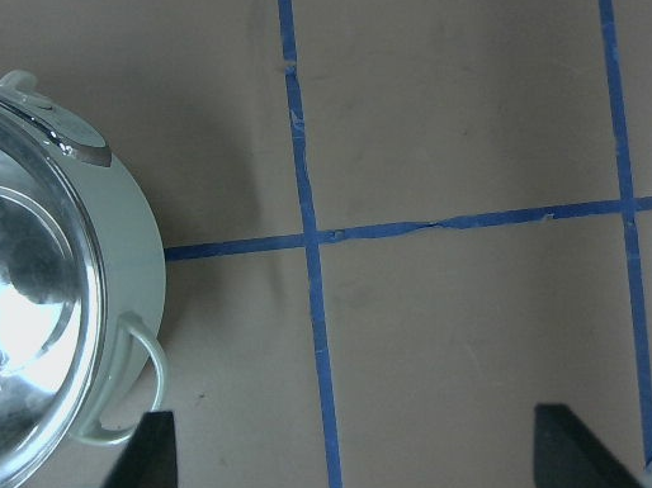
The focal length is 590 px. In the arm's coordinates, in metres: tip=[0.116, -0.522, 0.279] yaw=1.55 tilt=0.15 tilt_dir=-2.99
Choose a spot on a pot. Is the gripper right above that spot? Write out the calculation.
Pot: at (133, 271)
Going straight down, the gripper lands at: (334, 305)
Error right in the picture ≈ -0.121 m
Error up in the picture ≈ 0.032 m
Picture right, in the arm's axes = (cos(yaw), sin(yaw)) = (cos(1.55), sin(1.55)) = (0.021, 1.000)
Picture up, in the arm's axes = (-sin(yaw), cos(yaw)) = (-1.000, 0.021)
Move = error right × picture right + error up × picture up = -0.121 × (0.021, 1.000) + 0.032 × (-1.000, 0.021) = (-0.035, -0.120) m
Target = tip + move = (0.116, -0.522) + (-0.035, -0.120) = (0.081, -0.642) m
Distance to move = √((-0.035)² + (-0.120)²) = 0.125 m
Lined up (within 0.02 m)? 0.125 ≥ 0.02, so no
